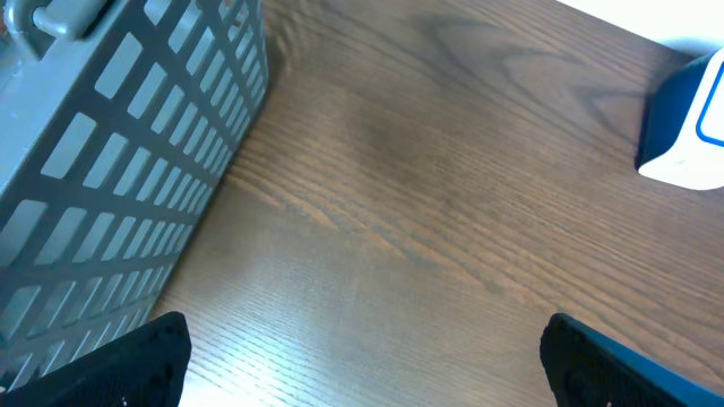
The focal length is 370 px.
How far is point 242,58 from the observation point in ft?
0.852

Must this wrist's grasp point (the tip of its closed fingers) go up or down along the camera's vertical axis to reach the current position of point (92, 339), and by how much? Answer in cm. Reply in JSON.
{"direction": "down", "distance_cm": 5.0}

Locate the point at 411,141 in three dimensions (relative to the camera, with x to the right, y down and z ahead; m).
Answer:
(0.050, -0.068, 0.398)

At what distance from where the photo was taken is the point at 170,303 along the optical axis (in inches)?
14.01

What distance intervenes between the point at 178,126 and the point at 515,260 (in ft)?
1.100

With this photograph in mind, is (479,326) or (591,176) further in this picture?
(591,176)

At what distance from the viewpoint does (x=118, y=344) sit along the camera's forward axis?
7.3 cm

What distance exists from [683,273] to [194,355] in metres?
0.519

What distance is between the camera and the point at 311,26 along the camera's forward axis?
411 mm

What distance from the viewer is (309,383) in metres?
0.353

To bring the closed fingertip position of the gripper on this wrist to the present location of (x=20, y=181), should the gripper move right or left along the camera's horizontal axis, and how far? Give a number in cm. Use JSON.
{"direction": "left", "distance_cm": 11.5}

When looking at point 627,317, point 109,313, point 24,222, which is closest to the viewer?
point 24,222

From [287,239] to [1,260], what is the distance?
0.814ft

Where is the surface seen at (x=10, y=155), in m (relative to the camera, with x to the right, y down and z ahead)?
(-0.116, -0.016, 0.120)

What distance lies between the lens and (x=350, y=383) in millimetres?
356

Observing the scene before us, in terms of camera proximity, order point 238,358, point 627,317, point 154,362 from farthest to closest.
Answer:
point 627,317, point 238,358, point 154,362

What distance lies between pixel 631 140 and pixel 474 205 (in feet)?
0.670

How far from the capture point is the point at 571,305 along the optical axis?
38.2cm

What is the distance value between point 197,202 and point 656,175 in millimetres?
473

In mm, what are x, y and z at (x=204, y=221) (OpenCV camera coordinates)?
(-162, 17, 370)

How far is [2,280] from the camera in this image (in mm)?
136

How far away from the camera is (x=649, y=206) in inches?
15.97

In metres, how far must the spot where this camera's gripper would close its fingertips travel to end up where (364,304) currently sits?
0.281

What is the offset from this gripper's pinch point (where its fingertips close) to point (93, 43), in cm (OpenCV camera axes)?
(-9.5, -9.1, 3.3)

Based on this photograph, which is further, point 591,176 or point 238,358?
point 591,176

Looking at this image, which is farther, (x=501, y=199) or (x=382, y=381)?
(x=501, y=199)

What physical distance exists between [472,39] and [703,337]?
1.342 feet
